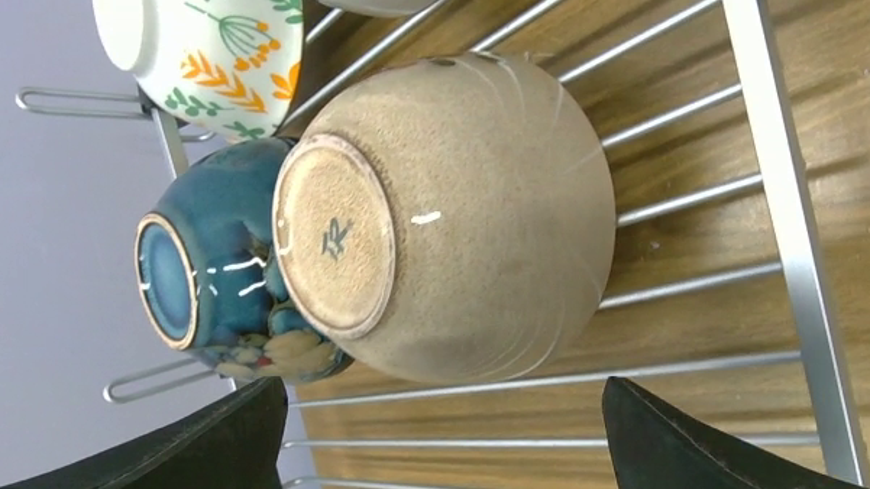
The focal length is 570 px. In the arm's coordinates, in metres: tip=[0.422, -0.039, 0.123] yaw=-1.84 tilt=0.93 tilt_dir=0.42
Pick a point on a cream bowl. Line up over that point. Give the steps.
Cream bowl: pixel (445, 193)
Where the gripper would land: (517, 363)
Gap right in the picture ≈ -0.004 m
Gap up in the picture ≈ 0.051 m
Picture right, in the arm's axes = (cos(yaw), sin(yaw)) = (cos(-1.84), sin(-1.84)) = (-0.266, -0.964)
Picture up, in the arm's axes = (-sin(yaw), cos(yaw)) = (0.964, -0.266)
Move = gap right × picture right + gap up × picture up = -0.004 × (-0.266, -0.964) + 0.051 × (0.964, -0.266) = (0.050, -0.010) m
Target = tip + move = (0.422, -0.039) + (0.050, -0.010) = (0.472, -0.049) m
Length of the move = √(0.050² + (-0.010)²) = 0.051 m
Lined up already (within 0.02 m)? 0.051 ≥ 0.02, so no
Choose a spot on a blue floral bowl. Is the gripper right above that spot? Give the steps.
Blue floral bowl: pixel (217, 301)
Where the gripper would land: (517, 363)
Gap right in the picture ≈ -0.128 m
Gap up in the picture ≈ 0.009 m
Picture right, in the arm's axes = (cos(yaw), sin(yaw)) = (cos(-1.84), sin(-1.84)) = (-0.266, -0.964)
Picture up, in the arm's axes = (-sin(yaw), cos(yaw)) = (0.964, -0.266)
Move = gap right × picture right + gap up × picture up = -0.128 × (-0.266, -0.964) + 0.009 × (0.964, -0.266) = (0.043, 0.121) m
Target = tip + move = (0.422, -0.039) + (0.043, 0.121) = (0.465, 0.082) m
Length of the move = √(0.043² + 0.121²) = 0.128 m
Lined up (within 0.02 m)? 0.128 ≥ 0.02, so no
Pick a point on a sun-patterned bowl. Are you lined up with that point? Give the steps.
Sun-patterned bowl: pixel (207, 36)
Where the gripper would land: (517, 363)
Gap right in the picture ≈ -0.157 m
Gap up in the picture ≈ 0.119 m
Picture right, in the arm's axes = (cos(yaw), sin(yaw)) = (cos(-1.84), sin(-1.84)) = (-0.266, -0.964)
Picture up, in the arm's axes = (-sin(yaw), cos(yaw)) = (0.964, -0.266)
Move = gap right × picture right + gap up × picture up = -0.157 × (-0.266, -0.964) + 0.119 × (0.964, -0.266) = (0.156, 0.120) m
Target = tip + move = (0.422, -0.039) + (0.156, 0.120) = (0.578, 0.081) m
Length of the move = √(0.156² + 0.120²) = 0.197 m
Lined up (within 0.02 m)? 0.197 ≥ 0.02, so no
